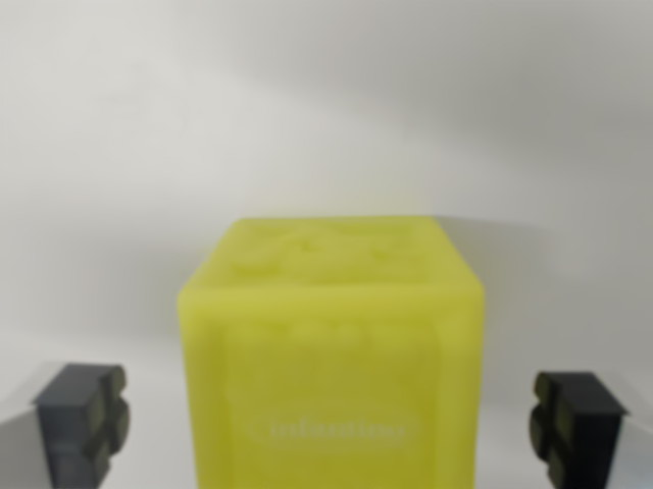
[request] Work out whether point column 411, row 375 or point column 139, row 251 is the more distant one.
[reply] point column 139, row 251
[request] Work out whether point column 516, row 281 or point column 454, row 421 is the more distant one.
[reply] point column 516, row 281
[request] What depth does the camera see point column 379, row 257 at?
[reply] 11.0 cm
